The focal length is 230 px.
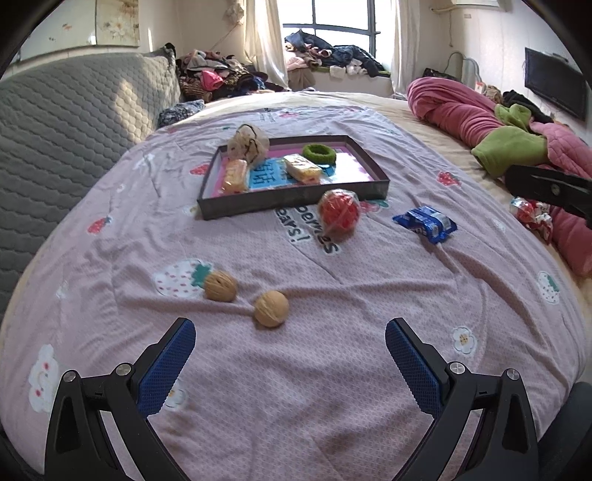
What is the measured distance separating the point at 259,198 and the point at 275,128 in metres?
0.380

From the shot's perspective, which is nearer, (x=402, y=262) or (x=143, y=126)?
(x=402, y=262)

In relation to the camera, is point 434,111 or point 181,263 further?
point 434,111

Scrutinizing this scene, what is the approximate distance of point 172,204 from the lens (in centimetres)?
35.7

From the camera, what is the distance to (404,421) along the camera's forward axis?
0.398 feet

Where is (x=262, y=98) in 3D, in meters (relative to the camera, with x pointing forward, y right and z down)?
(1.196, -0.190, -0.981)

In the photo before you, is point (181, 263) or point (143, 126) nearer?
point (181, 263)

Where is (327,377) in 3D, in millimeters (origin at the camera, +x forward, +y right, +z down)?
(154, 27, 94)

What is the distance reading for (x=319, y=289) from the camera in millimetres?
216

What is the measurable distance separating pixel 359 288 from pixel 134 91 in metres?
1.284

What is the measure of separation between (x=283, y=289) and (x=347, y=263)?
0.074 meters

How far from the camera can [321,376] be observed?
155mm

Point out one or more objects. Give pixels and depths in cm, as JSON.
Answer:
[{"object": "soft bedspread", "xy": [111, 237], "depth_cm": 29.4}]

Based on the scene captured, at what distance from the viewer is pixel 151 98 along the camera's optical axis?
859mm

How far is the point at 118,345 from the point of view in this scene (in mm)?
170

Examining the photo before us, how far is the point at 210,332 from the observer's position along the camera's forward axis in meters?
0.191

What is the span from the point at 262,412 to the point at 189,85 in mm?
1955

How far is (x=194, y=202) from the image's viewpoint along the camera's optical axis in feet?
1.175
